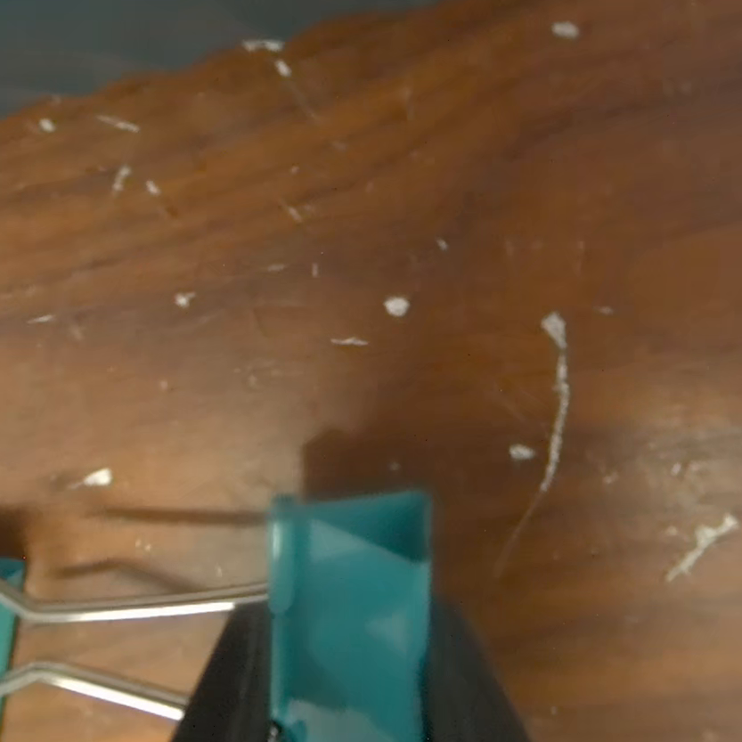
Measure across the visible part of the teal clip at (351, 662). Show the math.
Real size: about 2.1 cm
Endpoints: (269, 661), (425, 663)
Size in pixels = sqrt((425 - 269)^2 + (663 - 661)^2) = 156 px
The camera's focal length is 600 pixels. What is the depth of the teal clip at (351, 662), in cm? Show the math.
Distance = focal length * real size / size in pixels = 600 * 2.1 / 156 = 8.1 cm
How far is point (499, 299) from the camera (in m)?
0.093
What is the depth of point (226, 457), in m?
0.107
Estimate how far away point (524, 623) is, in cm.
9.8
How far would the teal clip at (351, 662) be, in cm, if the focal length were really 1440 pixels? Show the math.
Distance = focal length * real size / size in pixels = 1440 * 2.1 / 156 = 19.4 cm
